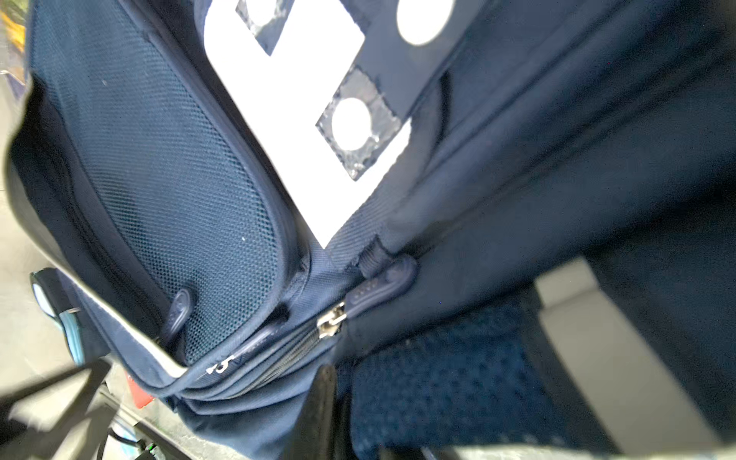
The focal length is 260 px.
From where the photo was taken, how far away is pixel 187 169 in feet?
0.388

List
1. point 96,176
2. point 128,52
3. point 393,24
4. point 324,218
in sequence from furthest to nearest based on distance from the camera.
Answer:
point 96,176 → point 128,52 → point 324,218 → point 393,24

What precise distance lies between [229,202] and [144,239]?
0.079m

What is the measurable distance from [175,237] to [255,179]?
6.8cm

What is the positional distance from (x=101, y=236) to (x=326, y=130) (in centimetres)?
18.8

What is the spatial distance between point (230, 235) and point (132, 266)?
0.095m

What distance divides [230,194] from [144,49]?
0.071 metres

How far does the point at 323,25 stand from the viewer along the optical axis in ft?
0.234

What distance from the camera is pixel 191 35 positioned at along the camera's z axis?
0.109 meters

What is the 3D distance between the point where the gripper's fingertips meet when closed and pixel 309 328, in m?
0.033

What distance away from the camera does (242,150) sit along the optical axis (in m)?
0.104

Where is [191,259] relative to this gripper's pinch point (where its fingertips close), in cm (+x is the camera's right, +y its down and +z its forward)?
(-8.3, -3.6, 3.9)

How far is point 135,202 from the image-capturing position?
0.147 metres

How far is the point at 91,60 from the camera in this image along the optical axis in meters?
0.134

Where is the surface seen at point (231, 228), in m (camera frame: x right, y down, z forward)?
(-0.053, -0.001, 0.113)

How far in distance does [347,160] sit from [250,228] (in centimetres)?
5.4

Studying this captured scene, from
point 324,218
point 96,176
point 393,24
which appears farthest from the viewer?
point 96,176

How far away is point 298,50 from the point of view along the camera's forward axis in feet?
0.259

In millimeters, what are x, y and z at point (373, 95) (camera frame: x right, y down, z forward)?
(5, -33, 67)

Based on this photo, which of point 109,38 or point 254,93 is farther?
point 109,38

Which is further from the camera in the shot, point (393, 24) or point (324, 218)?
point (324, 218)

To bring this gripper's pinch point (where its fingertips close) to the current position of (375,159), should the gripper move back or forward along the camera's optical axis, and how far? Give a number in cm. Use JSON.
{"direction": "back", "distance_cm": 2.2}

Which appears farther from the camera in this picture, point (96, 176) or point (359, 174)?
point (96, 176)

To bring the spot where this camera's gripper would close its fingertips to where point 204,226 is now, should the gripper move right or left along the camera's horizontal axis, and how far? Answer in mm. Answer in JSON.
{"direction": "left", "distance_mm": 70}

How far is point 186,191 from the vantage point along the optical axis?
0.124 meters

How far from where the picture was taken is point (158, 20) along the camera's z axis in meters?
0.109

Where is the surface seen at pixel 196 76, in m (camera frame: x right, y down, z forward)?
(-0.065, -0.060, 0.107)
